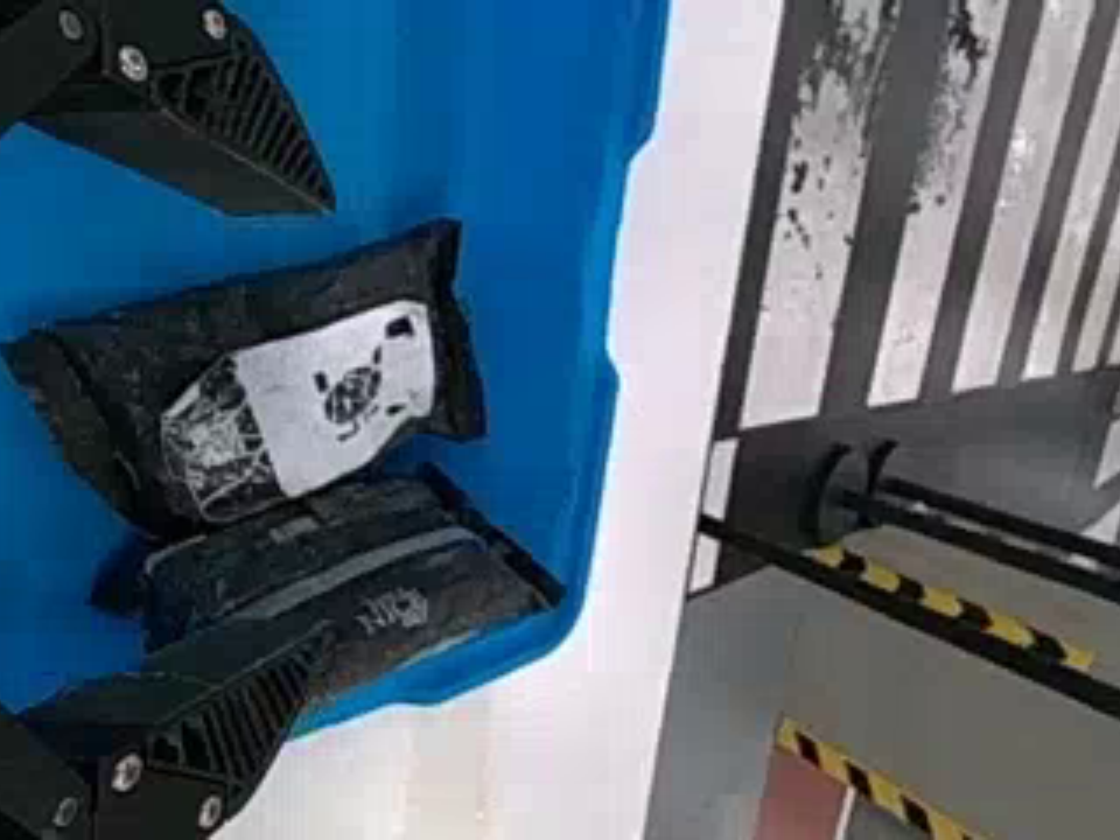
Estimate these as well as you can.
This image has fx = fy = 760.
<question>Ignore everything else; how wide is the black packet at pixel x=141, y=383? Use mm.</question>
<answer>about 71 mm</answer>
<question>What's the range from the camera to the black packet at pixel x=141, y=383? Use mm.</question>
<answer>about 216 mm</answer>
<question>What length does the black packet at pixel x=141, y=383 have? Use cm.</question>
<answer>about 13.4 cm</answer>
